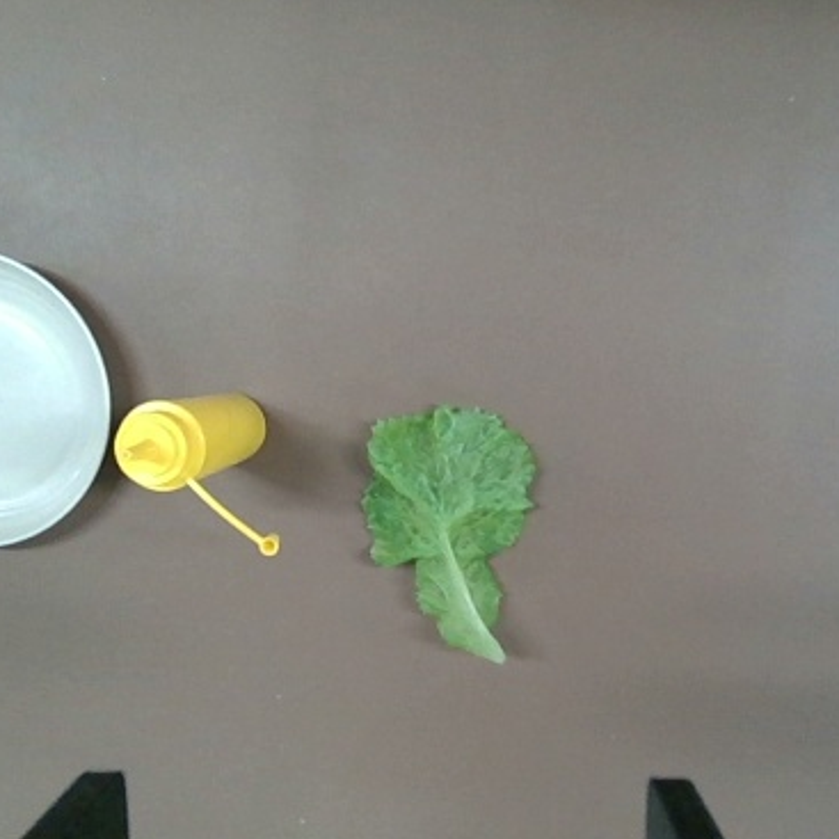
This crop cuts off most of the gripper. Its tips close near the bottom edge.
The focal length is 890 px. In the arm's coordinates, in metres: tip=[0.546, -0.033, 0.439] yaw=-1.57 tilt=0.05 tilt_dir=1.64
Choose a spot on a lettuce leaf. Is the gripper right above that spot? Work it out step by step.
Lettuce leaf: at (444, 501)
Spot straight below the gripper: (462, 490)
Gap right in the image ≈ -0.012 m
Gap up in the image ≈ -0.007 m
Image right, in the arm's axes = (cos(yaw), sin(yaw)) = (cos(-1.57), sin(-1.57)) = (0.001, -1.000)
Image up, in the arm's axes = (-sin(yaw), cos(yaw)) = (1.000, 0.001)
Move = gap right × image right + gap up × image up = -0.012 × (0.001, -1.000) + (-0.007) × (1.000, 0.001) = (-0.007, 0.012) m
Goal = tip + move = (0.546, -0.033) + (-0.007, 0.012) = (0.539, -0.021) m
Length of the move = √((-0.007)² + 0.012²) = 0.014 m
Lined up (within 0.02 m)? 0.014 < 0.02, so yes
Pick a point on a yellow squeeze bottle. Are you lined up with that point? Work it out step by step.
Yellow squeeze bottle: at (170, 444)
Spot straight below the gripper: (462, 490)
Gap right in the image ≈ -0.149 m
Gap up in the image ≈ 0.042 m
Image right, in the arm's axes = (cos(yaw), sin(yaw)) = (cos(-1.57), sin(-1.57)) = (0.001, -1.000)
Image up, in the arm's axes = (-sin(yaw), cos(yaw)) = (1.000, 0.001)
Move = gap right × image right + gap up × image up = -0.149 × (0.001, -1.000) + 0.042 × (1.000, 0.001) = (0.042, 0.149) m
Goal = tip + move = (0.546, -0.033) + (0.042, 0.149) = (0.588, 0.116) m
Length of the move = √(0.042² + 0.149²) = 0.155 m
Lined up (within 0.02 m)? 0.155 ≥ 0.02, so no
